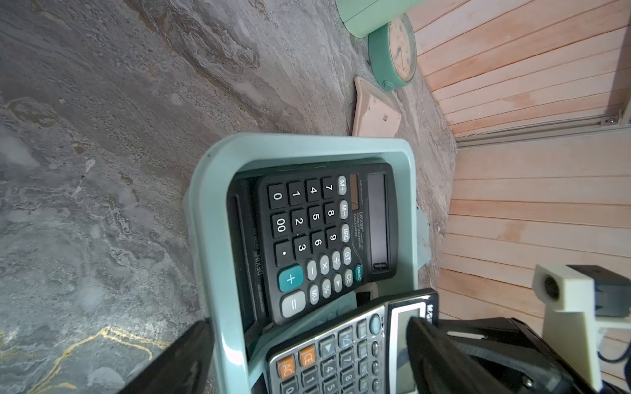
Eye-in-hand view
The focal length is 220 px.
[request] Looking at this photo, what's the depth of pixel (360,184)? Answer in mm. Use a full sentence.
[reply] In this image, the depth of pixel (360,184) is roughly 216 mm.
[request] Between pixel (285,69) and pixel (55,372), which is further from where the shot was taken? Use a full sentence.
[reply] Of pixel (55,372) and pixel (285,69), the one with the larger depth is pixel (285,69).
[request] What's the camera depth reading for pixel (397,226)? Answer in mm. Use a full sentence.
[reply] The estimated depth of pixel (397,226) from the camera is 237 mm.
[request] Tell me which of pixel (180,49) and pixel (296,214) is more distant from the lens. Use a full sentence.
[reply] Out of pixel (180,49) and pixel (296,214), the one further from the camera is pixel (180,49).
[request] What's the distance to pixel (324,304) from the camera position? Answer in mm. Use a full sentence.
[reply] From the viewpoint of this photo, pixel (324,304) is 196 mm away.
